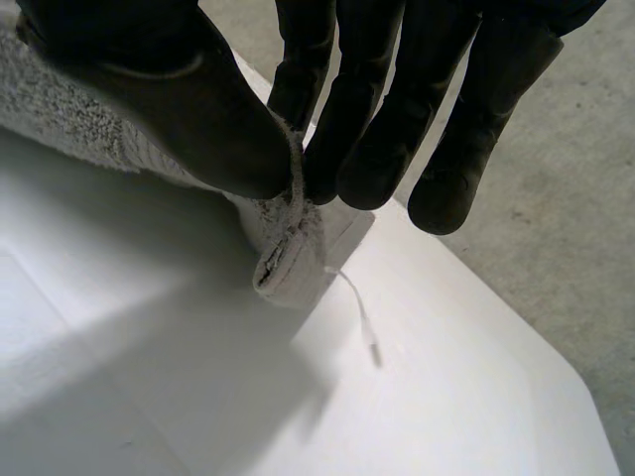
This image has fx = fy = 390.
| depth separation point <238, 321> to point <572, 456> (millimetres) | 146 |
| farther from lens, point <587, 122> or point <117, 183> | point <587, 122> |
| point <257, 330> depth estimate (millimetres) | 225 |
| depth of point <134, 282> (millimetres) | 196 |
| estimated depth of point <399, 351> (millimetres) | 304 |
